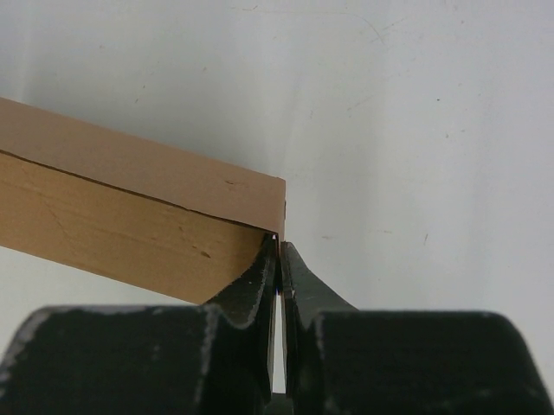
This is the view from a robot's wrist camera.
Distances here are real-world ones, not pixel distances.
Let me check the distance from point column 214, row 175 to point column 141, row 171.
36 millimetres.
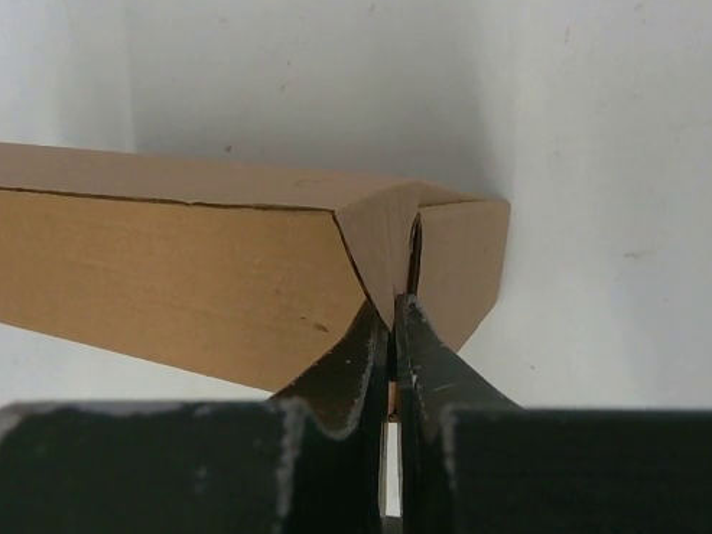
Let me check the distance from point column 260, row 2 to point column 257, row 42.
27 millimetres.
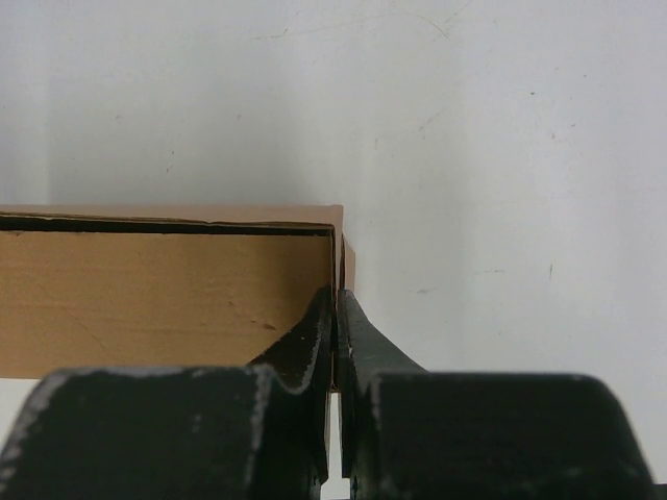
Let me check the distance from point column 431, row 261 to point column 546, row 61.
196 millimetres.
